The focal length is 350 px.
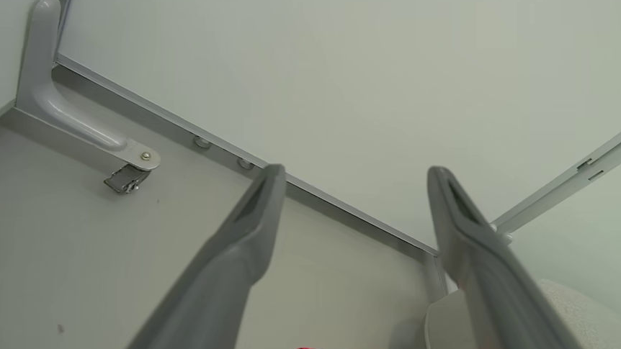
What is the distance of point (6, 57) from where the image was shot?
43.3 centimetres

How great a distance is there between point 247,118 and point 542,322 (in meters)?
0.648

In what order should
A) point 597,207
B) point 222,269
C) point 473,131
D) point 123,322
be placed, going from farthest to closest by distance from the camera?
point 597,207 → point 473,131 → point 123,322 → point 222,269

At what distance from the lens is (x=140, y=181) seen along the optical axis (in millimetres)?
615

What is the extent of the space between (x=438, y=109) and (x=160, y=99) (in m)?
0.513

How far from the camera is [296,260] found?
0.731 m

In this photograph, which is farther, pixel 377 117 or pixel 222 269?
pixel 377 117

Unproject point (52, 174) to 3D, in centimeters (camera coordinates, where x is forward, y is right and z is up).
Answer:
(56.9, -39.6, 0.1)

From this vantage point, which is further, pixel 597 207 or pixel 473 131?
pixel 597 207

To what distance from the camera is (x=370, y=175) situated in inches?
29.48

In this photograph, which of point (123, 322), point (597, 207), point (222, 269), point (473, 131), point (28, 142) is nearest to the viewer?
point (222, 269)

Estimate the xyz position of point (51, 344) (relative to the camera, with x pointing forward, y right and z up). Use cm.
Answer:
(44.3, -30.8, -20.3)

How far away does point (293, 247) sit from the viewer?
75.0cm

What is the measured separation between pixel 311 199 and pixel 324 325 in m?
0.306

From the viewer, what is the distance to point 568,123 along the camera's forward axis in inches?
24.85

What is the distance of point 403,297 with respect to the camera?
32.95 inches

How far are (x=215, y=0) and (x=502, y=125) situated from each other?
0.559 meters

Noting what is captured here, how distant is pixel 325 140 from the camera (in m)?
0.695

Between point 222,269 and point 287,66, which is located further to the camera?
point 287,66

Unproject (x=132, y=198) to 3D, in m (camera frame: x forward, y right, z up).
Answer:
(0.620, -0.298, -0.039)

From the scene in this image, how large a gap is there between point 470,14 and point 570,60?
0.211m

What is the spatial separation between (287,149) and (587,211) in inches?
28.93

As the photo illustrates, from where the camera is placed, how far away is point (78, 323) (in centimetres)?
47.2
